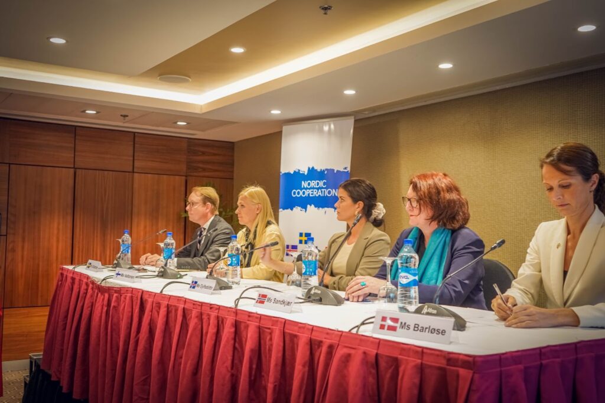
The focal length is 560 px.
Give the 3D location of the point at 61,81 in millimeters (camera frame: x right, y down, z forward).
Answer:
(-2272, -1126, 5250)

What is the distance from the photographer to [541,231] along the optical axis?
2273 mm

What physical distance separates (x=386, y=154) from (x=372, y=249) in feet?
7.94

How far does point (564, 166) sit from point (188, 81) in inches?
161

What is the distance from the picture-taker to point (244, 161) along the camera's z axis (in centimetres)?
761

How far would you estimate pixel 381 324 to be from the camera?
158cm

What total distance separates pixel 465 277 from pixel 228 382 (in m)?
1.08

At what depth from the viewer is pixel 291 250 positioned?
5.92 m

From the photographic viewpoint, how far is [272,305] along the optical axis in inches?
80.2

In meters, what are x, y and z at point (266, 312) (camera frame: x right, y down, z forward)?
(-0.13, 0.40, 2.02)

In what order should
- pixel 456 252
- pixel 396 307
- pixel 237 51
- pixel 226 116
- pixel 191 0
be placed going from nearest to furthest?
pixel 396 307, pixel 456 252, pixel 191 0, pixel 237 51, pixel 226 116

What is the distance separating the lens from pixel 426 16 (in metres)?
3.69

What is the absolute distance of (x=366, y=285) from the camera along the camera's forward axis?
2.35 meters

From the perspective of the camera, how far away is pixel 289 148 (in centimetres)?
594

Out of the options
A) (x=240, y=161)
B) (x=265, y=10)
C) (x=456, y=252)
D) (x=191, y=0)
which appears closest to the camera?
(x=456, y=252)

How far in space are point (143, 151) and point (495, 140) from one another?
4395 millimetres

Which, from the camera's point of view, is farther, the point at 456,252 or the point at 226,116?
the point at 226,116

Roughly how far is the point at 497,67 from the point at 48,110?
14.8 ft

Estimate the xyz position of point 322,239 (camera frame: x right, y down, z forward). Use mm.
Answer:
(197, 374, 5559)

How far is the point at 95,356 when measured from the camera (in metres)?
2.94

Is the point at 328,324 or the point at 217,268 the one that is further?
the point at 217,268

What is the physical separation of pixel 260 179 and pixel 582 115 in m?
4.13

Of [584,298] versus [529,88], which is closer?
[584,298]
